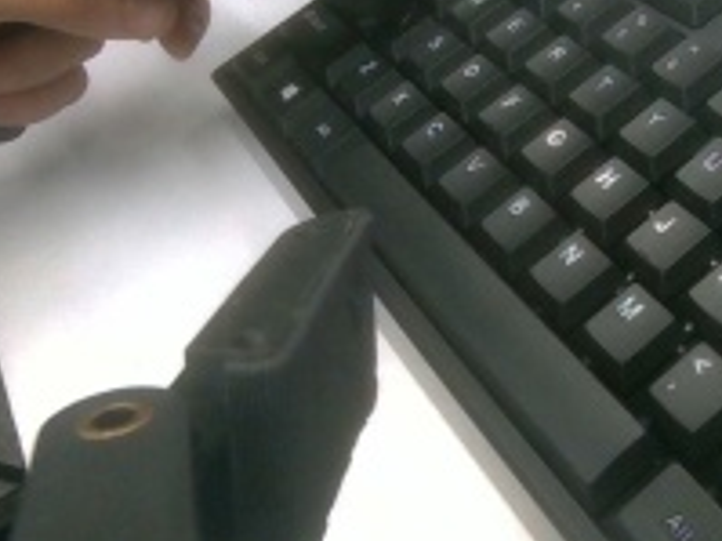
Operator: What's the camera depth reading for the spot at pixel (139, 462) (inches)?
Robot: 2.6 inches
Operator: What's the camera depth reading for the spot at pixel (244, 132) (inches)?
Robot: 10.4 inches
Operator: What's the camera depth reading for the spot at pixel (546, 186) (inches)?
Robot: 7.1 inches
Operator: What's the camera depth reading for the spot at pixel (720, 401) (inches)?
Robot: 5.2 inches
Operator: What's the camera depth reading for the spot at pixel (546, 517) (inches)?
Robot: 6.2 inches
Operator: What's the camera depth reading for the spot at pixel (593, 459) (inches)?
Robot: 5.5 inches
